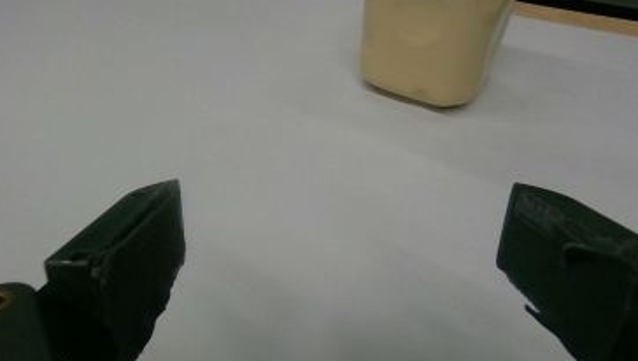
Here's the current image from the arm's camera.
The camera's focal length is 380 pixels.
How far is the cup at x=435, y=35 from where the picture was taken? Roughly 22.9 cm from the viewpoint.
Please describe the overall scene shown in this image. Two dark gripper fingers are spread apart at the lower left and lower right, over a plain white surface. A cream-coloured object with rounded corners, resembling a cup, stands near the top and is partly cut off by the frame. A strip of light brown and a dark area are visible in the upper right corner.
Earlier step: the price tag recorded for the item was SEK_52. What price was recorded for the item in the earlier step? SEK_52
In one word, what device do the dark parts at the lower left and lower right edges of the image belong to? Gripper
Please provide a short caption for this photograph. Open gripper above a white surface
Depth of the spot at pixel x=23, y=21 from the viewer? Somewhere near 37.8 cm.
